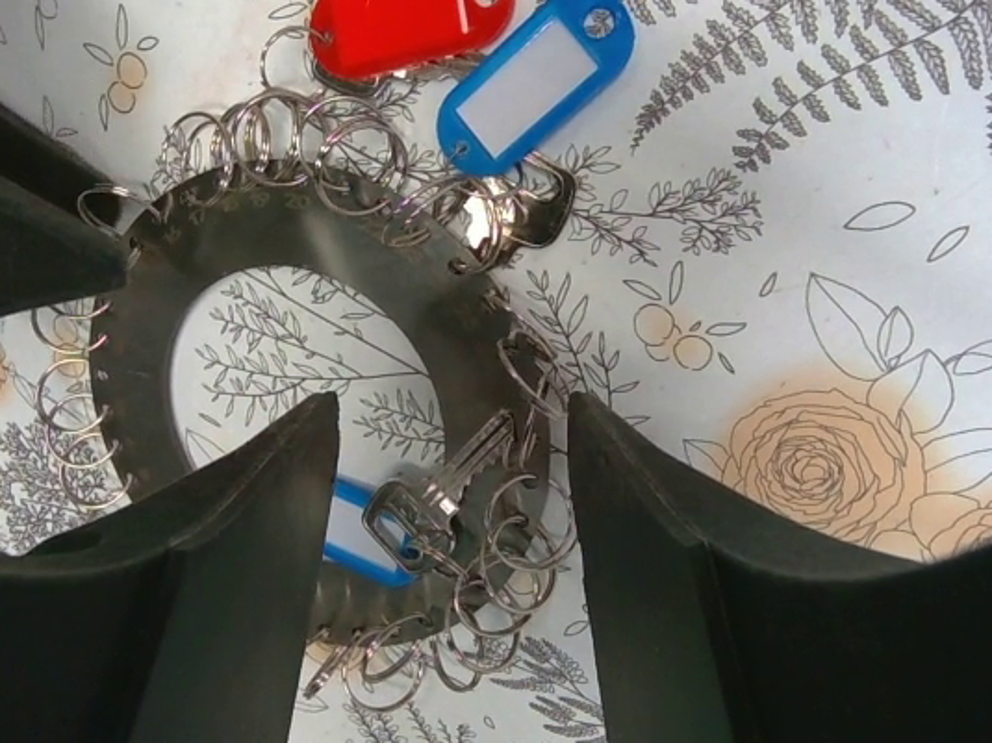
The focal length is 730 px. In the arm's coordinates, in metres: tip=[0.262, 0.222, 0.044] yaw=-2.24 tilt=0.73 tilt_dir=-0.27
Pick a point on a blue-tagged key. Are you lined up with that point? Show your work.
Blue-tagged key: pixel (557, 62)
Spot straight below the gripper: (494, 368)
Gap right in the picture ≈ 0.015 m
Gap up in the picture ≈ 0.070 m
Picture right, in the arm's axes = (cos(yaw), sin(yaw)) = (cos(-2.24), sin(-2.24)) = (-0.620, -0.784)
Picture up, in the arm's axes = (-sin(yaw), cos(yaw)) = (0.784, -0.620)
Move = gap right × picture right + gap up × picture up = 0.015 × (-0.620, -0.784) + 0.070 × (0.784, -0.620) = (0.046, -0.055) m
Target = tip + move = (0.262, 0.222) + (0.046, -0.055) = (0.308, 0.167) m
Length of the move = √(0.046² + (-0.055)²) = 0.072 m
Lined up (within 0.02 m)? 0.072 ≥ 0.02, so no
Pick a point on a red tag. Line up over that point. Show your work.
Red tag: pixel (438, 6)
Spot straight below the gripper: (494, 368)
Gap right in the picture ≈ -0.012 m
Gap up in the picture ≈ 0.083 m
Picture right, in the arm's axes = (cos(yaw), sin(yaw)) = (cos(-2.24), sin(-2.24)) = (-0.620, -0.784)
Picture up, in the arm's axes = (-sin(yaw), cos(yaw)) = (0.784, -0.620)
Move = gap right × picture right + gap up × picture up = -0.012 × (-0.620, -0.784) + 0.083 × (0.784, -0.620) = (0.073, -0.042) m
Target = tip + move = (0.262, 0.222) + (0.073, -0.042) = (0.335, 0.180) m
Length of the move = √(0.073² + (-0.042)²) = 0.084 m
Lined up before moving (within 0.02 m)? 0.084 ≥ 0.02, so no
